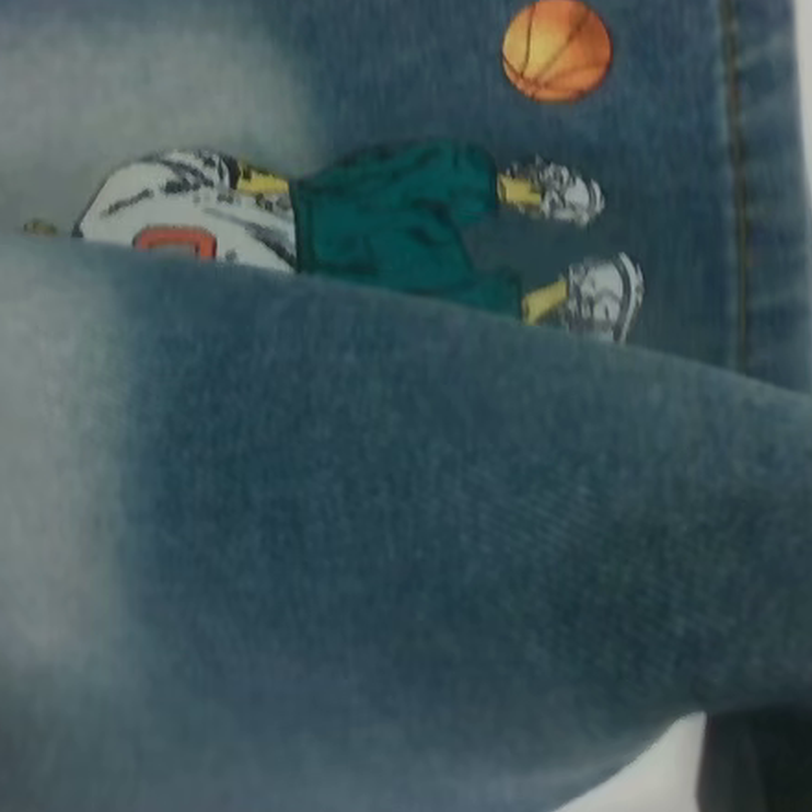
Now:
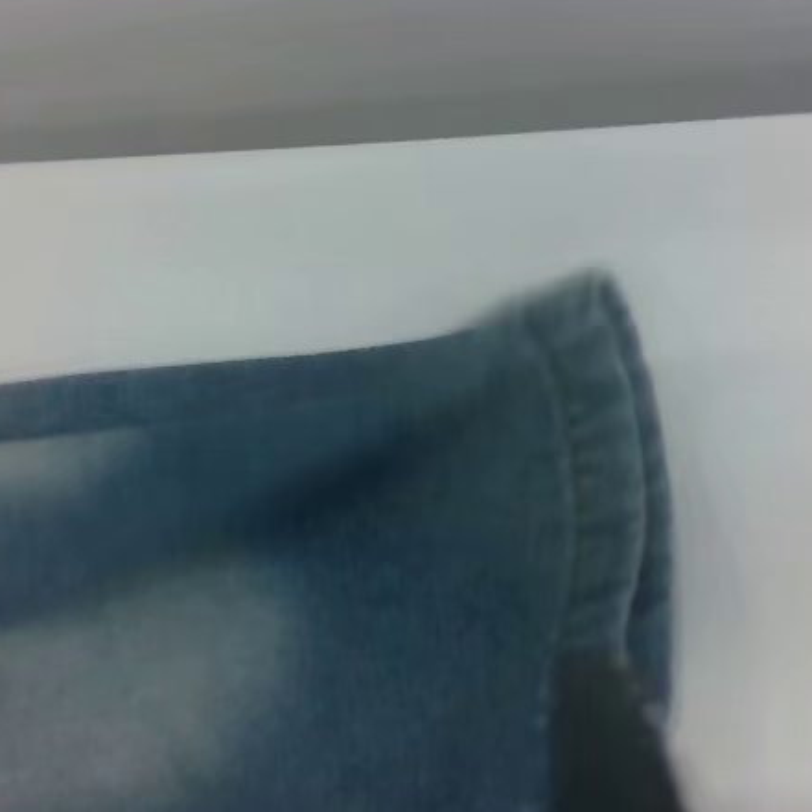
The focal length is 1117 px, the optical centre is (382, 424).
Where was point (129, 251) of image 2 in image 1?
out of view
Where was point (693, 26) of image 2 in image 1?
out of view
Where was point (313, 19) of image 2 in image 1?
out of view
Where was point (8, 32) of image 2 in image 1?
out of view
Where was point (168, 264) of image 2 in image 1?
out of view
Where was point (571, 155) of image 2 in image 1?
out of view
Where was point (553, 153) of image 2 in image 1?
out of view
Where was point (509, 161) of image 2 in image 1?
out of view
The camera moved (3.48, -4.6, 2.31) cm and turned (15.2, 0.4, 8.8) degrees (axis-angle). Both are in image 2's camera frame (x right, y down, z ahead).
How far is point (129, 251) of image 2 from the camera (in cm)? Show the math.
In image 1: out of view, so can't triangulate
Depth by eye ~ 35.3 cm
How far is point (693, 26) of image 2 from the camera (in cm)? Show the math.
In image 1: out of view, so can't triangulate
Depth by eye ~ 40.6 cm
